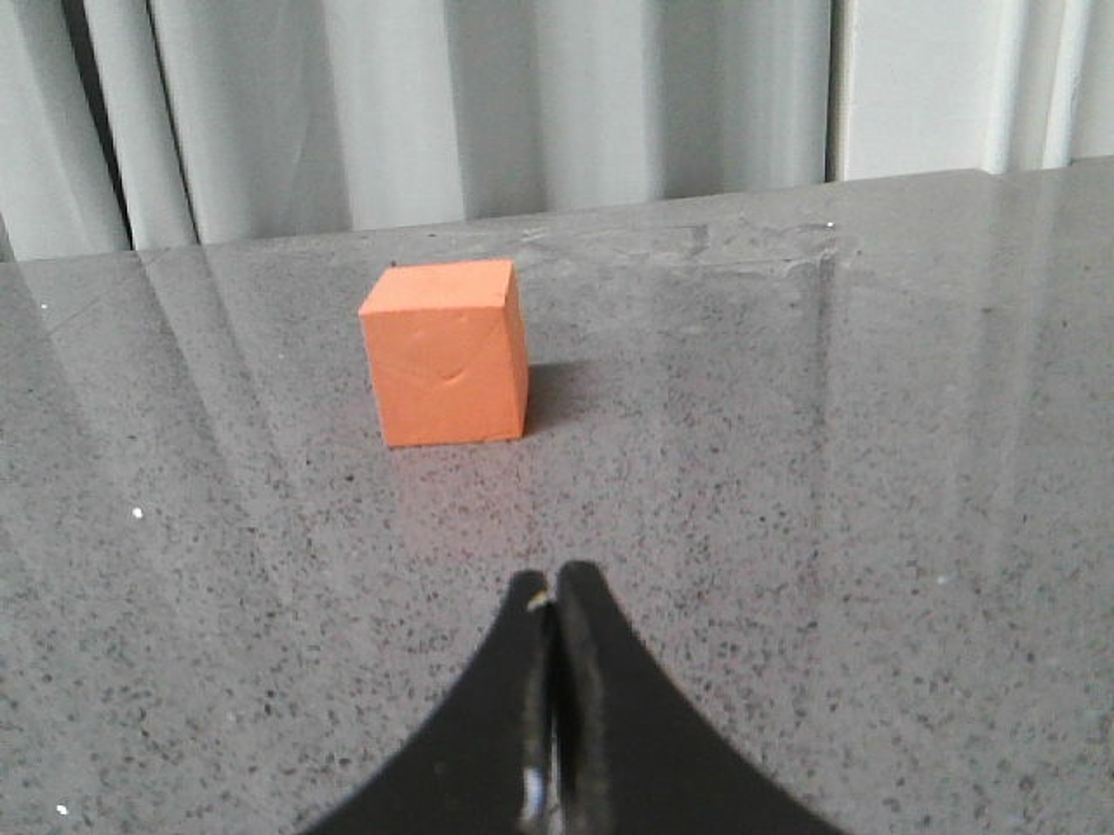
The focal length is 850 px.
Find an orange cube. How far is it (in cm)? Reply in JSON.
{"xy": [442, 322], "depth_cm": 34.5}
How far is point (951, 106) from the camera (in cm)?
68.2
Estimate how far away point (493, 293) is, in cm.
35.3
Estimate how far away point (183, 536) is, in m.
0.32
